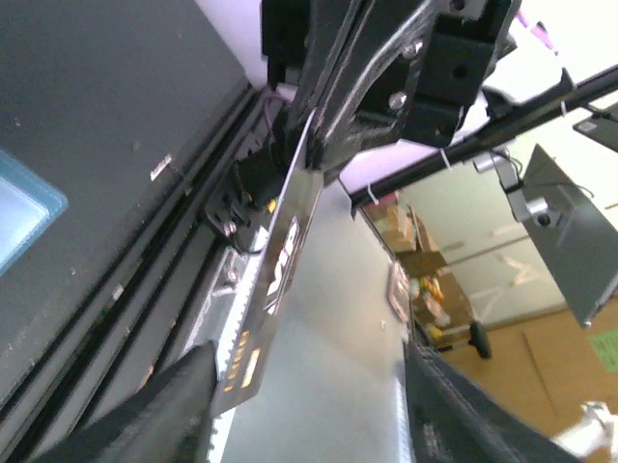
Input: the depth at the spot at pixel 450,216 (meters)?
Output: 3.533 meters
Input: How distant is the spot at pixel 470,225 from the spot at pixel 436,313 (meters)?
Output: 0.919 meters
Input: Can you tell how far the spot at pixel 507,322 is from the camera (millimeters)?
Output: 3925 millimeters
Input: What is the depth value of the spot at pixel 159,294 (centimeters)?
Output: 30.6 centimeters
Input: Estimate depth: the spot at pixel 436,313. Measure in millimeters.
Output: 3704 millimeters
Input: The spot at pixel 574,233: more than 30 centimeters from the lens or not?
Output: yes
